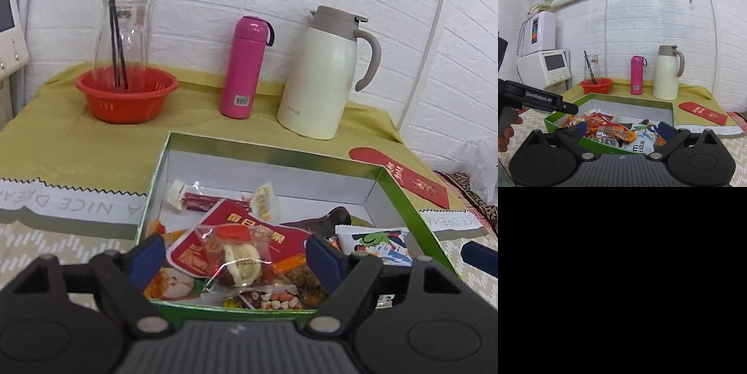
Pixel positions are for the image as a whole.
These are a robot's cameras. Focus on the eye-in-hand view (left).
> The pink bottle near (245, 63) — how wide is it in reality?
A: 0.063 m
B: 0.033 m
A
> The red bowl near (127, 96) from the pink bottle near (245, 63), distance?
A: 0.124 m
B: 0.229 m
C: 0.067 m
B
